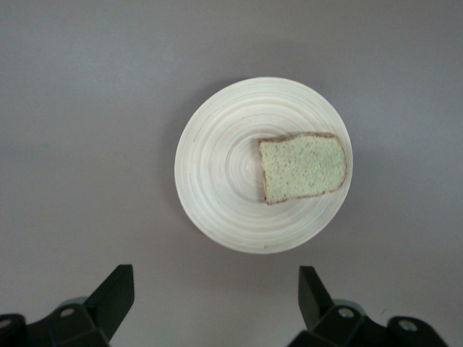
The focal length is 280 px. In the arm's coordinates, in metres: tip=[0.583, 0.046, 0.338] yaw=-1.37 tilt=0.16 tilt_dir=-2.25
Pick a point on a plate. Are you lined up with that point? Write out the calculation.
Plate: pixel (217, 167)
Where the gripper would land: (208, 173)
Error right in the image ≈ 0.016 m
Error up in the image ≈ 0.009 m
Image right, in the arm's axes = (cos(yaw), sin(yaw)) = (cos(-1.37), sin(-1.37)) = (0.199, -0.980)
Image up, in the arm's axes = (-sin(yaw), cos(yaw)) = (0.980, 0.199)
Move = error right × image right + error up × image up = 0.016 × (0.199, -0.980) + 0.009 × (0.980, 0.199) = (0.012, -0.014) m
New position = tip + move = (0.583, 0.046) + (0.012, -0.014) = (0.595, 0.032) m
Length of the move = √(0.012² + (-0.014)²) = 0.018 m
Lined up (within 0.02 m)? 0.018 < 0.02, so yes
